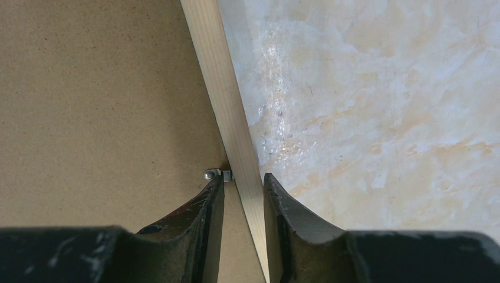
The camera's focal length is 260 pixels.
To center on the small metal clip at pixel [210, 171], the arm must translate left.
